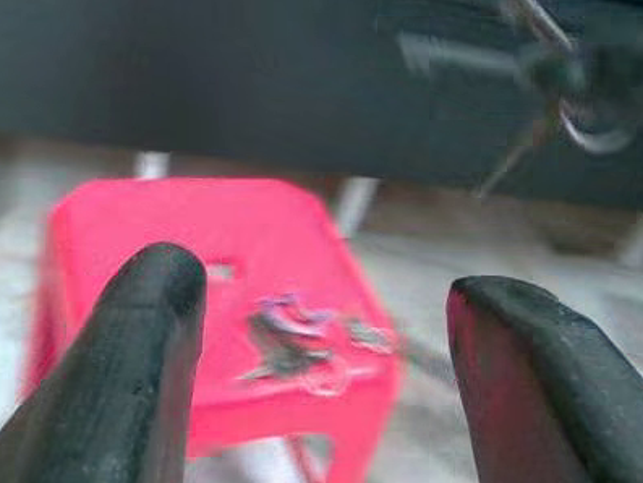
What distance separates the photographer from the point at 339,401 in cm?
50.2

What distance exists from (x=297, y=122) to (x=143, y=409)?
97.9cm

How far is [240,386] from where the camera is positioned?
0.470 metres

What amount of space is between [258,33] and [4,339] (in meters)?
0.583

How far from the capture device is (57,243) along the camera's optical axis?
55.2cm

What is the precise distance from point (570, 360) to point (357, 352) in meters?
0.467

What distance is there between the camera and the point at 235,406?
18.07 inches

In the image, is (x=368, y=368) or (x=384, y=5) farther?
(x=384, y=5)

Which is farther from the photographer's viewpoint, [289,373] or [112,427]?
[289,373]

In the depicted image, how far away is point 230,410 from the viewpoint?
45.7cm

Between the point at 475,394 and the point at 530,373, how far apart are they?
0.019m

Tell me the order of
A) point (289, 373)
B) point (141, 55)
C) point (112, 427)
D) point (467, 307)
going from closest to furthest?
point (112, 427) < point (467, 307) < point (289, 373) < point (141, 55)

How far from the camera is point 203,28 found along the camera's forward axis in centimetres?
88.8

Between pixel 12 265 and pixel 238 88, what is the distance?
0.485 meters

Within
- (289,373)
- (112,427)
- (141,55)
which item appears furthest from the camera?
(141,55)

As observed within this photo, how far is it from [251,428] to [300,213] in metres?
0.255

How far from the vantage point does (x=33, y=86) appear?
0.884 m

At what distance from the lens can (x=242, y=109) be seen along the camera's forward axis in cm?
98.0

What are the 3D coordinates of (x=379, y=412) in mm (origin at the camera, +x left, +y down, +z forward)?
(-47, 139, 538)

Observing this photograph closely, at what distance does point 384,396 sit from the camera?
52.9 cm

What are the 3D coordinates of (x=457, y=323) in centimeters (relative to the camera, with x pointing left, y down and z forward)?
(-2.0, 1.2, 10.0)

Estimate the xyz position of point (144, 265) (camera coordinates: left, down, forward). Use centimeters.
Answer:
(2.5, 0.3, 9.2)

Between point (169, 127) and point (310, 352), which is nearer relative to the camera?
point (310, 352)
